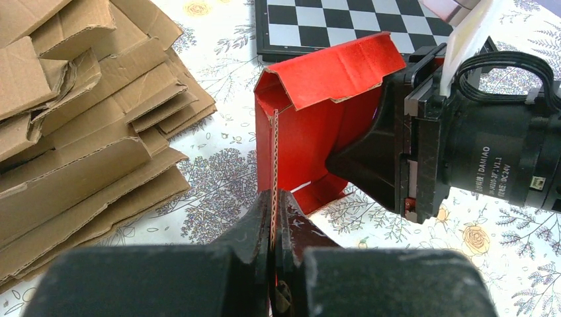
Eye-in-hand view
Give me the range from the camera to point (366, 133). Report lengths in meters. That's 0.184 m.
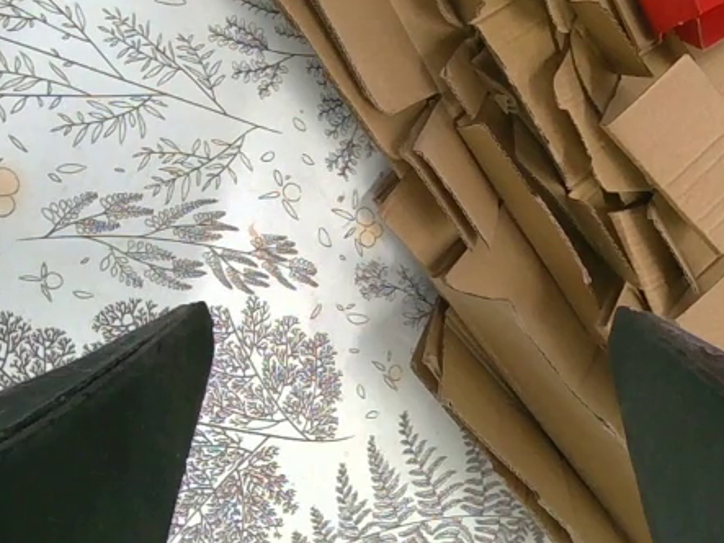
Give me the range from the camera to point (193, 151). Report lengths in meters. That's 0.275 m.
